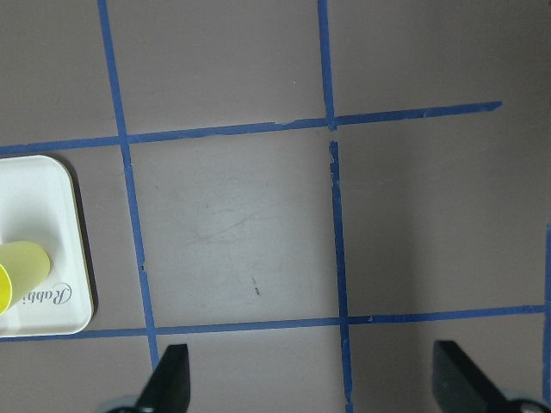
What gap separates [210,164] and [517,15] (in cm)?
36.7

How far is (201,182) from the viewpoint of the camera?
46.6cm

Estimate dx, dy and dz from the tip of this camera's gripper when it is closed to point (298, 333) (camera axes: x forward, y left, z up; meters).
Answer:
(0.333, -0.013, -0.098)

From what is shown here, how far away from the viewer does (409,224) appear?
1.519 feet

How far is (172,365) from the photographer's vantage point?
129 mm

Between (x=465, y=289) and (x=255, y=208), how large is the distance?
26.7cm

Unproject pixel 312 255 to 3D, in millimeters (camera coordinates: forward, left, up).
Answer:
(475, -42, -57)

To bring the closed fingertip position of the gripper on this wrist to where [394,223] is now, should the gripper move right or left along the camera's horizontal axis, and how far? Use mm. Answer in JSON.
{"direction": "right", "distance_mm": 123}

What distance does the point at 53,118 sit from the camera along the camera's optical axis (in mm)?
461

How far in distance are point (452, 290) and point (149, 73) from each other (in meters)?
0.431

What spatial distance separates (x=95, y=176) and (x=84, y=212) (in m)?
0.046

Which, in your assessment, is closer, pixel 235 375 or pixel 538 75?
pixel 538 75

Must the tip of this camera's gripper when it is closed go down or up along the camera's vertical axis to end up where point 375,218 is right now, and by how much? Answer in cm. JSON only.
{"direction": "up", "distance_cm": 4.5}

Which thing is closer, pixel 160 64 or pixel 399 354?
pixel 160 64

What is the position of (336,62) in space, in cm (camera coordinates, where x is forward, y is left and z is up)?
(43.5, -6.3, 15.9)

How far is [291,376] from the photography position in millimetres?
504

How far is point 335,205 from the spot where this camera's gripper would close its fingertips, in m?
0.314

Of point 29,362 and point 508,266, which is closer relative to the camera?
point 508,266

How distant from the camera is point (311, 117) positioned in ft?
1.465

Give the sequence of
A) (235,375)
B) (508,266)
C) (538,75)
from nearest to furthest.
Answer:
(538,75) → (508,266) → (235,375)

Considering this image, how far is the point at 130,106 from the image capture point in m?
0.454

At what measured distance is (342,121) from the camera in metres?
0.446

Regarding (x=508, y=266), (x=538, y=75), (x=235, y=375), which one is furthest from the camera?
(x=235, y=375)

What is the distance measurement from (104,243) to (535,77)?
52.5 cm

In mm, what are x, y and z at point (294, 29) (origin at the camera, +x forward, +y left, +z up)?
(431, -17, 193)

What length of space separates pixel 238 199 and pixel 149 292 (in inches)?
6.42

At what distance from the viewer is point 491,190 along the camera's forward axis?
0.451 metres
